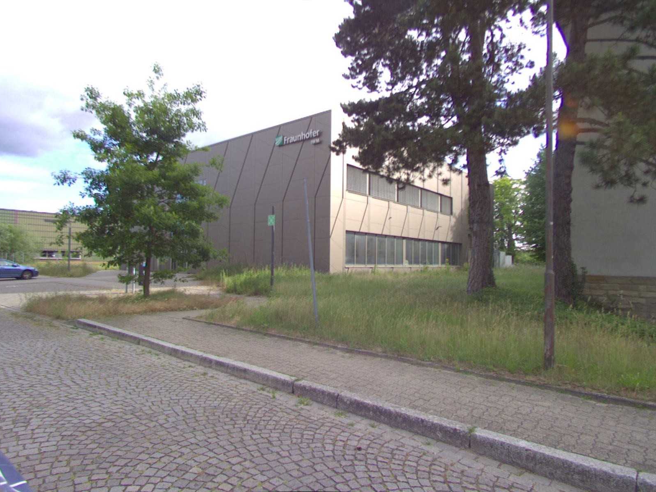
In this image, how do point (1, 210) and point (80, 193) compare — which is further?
point (1, 210)

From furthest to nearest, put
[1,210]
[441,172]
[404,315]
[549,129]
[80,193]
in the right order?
[1,210] → [80,193] → [441,172] → [404,315] → [549,129]

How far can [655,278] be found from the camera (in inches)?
577

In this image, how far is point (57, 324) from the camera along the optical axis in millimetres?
9642

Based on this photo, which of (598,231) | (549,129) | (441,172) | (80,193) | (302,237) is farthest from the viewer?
(302,237)

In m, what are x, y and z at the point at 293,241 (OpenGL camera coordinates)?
(-2.18, 0.27, -25.61)

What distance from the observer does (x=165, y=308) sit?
10799 millimetres

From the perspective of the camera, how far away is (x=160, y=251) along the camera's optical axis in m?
12.2

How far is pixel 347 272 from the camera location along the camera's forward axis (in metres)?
25.0

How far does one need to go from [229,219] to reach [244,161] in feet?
13.7

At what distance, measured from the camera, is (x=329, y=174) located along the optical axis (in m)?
23.9

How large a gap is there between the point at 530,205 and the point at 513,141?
47622mm

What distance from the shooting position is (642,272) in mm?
14940

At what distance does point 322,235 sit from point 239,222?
7650 mm

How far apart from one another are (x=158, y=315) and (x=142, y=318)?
0.46m

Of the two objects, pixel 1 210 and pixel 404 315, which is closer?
pixel 404 315

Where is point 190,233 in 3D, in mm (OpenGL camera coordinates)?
(-3997, 342, -11710)

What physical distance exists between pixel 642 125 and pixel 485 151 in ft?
8.59

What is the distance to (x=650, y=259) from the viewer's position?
1481 centimetres

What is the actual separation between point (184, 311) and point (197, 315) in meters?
1.20

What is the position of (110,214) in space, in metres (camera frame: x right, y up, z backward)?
(-6.78, 0.97, -12.45)

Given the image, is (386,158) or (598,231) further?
(598,231)

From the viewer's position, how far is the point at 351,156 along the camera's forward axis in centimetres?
1134
